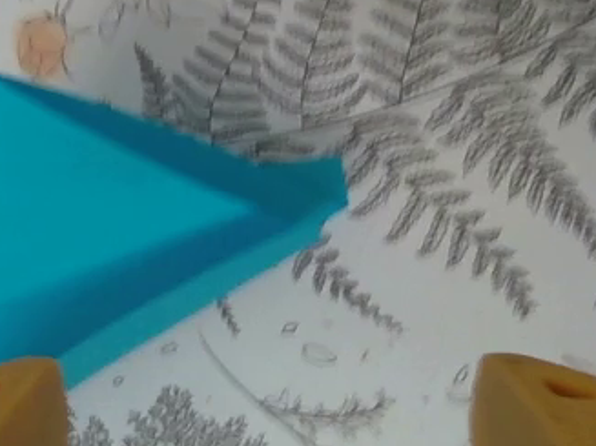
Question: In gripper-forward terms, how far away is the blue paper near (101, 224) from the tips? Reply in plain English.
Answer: Around 0.062 m to go.

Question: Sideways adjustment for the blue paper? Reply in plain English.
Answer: Roughly 0.036 m left.

